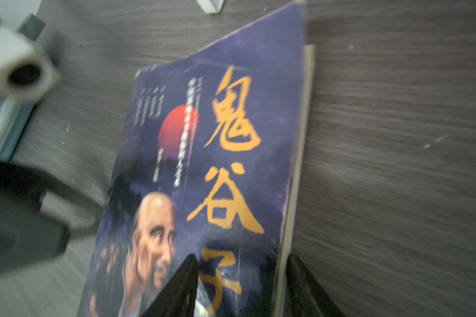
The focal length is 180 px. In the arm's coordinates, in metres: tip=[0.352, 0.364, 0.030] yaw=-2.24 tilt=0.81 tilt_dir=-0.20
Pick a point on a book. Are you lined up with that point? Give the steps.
Book: pixel (203, 193)
Where the gripper would land if lowered straight down: (240, 263)
Gap right in the image ≈ -0.021 m
Gap up in the image ≈ 0.034 m
Image right, in the arm's axes = (cos(yaw), sin(yaw)) = (cos(-2.24), sin(-2.24)) = (-0.620, -0.784)
Image up, in the arm's axes = (-sin(yaw), cos(yaw)) = (0.784, -0.620)
Move = gap right × image right + gap up × image up = -0.021 × (-0.620, -0.784) + 0.034 × (0.784, -0.620) = (0.040, -0.005) m
Goal = tip + move = (0.352, 0.364) + (0.040, -0.005) = (0.392, 0.359) m
Length of the move = √(0.040² + (-0.005)²) = 0.040 m
Lined up (within 0.02 m)? 0.040 ≥ 0.02, so no
